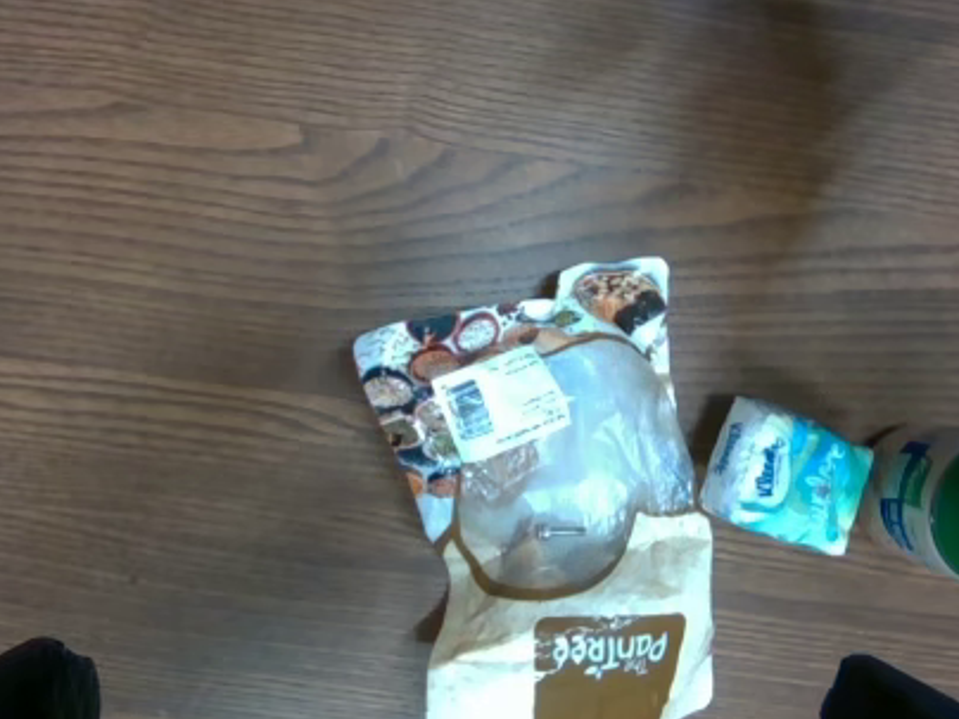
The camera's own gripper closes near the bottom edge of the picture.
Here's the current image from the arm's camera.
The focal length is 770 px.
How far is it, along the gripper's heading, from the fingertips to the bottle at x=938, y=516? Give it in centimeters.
around 19 centimeters
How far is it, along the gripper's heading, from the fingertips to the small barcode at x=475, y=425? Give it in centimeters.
around 21 centimeters
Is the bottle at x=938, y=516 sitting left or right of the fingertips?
right
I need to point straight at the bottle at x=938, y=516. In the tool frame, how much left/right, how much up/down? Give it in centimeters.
right 20 centimeters; down 10 centimeters
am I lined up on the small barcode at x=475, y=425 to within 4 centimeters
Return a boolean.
false
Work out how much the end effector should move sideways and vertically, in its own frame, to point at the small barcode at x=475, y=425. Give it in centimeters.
right 1 centimeter / down 7 centimeters
